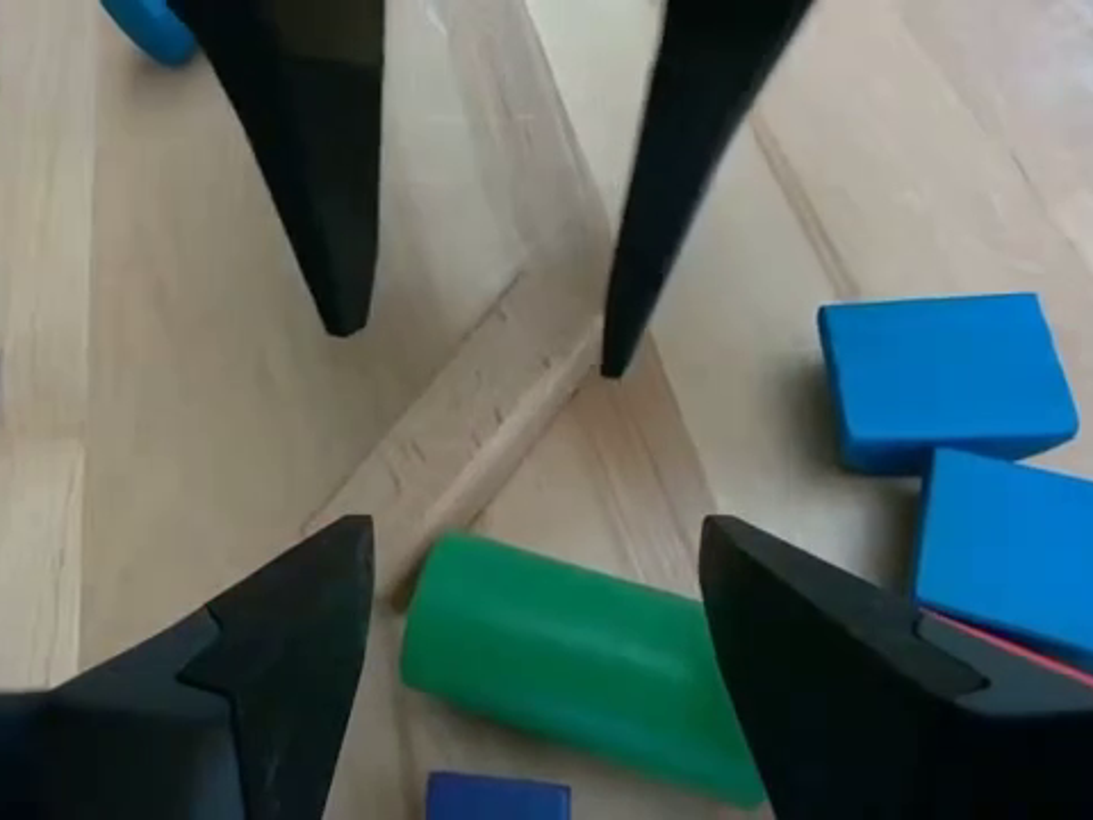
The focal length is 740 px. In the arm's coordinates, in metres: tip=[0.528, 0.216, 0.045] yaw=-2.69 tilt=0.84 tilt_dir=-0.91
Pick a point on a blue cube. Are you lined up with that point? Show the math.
Blue cube: at (946, 374)
Going straight down, the gripper lands at: (560, 571)
Error right in the picture ≈ 0.071 m
Error up in the picture ≈ 0.032 m
Picture right, in the arm's axes = (cos(yaw), sin(yaw)) = (cos(-2.69), sin(-2.69)) = (-0.900, -0.436)
Picture up, in the arm's axes = (-sin(yaw), cos(yaw)) = (0.436, -0.900)
Move = error right × picture right + error up × picture up = 0.071 × (-0.900, -0.436) + 0.032 × (0.436, -0.900) = (-0.050, -0.060) m
Goal = tip + move = (0.528, 0.216) + (-0.050, -0.060) = (0.478, 0.156) m
Distance to move = √((-0.050)² + (-0.060)²) = 0.078 m
Lined up (within 0.02 m)? 0.078 ≥ 0.02, so no
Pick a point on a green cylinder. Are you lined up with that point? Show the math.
Green cylinder: at (556, 648)
Going straight down, the gripper lands at: (560, 571)
Error right in the picture ≈ -0.001 m
Error up in the picture ≈ -0.013 m
Picture right, in the arm's axes = (cos(yaw), sin(yaw)) = (cos(-2.69), sin(-2.69)) = (-0.900, -0.436)
Picture up, in the arm's axes = (-sin(yaw), cos(yaw)) = (0.436, -0.900)
Move = error right × picture right + error up × picture up = -0.001 × (-0.900, -0.436) + (-0.013) × (0.436, -0.900) = (-0.005, 0.012) m
Goal = tip + move = (0.528, 0.216) + (-0.005, 0.012) = (0.523, 0.228) m
Distance to move = √((-0.005)² + 0.012²) = 0.013 m
Lined up (within 0.02 m)? 0.013 < 0.02, so yes
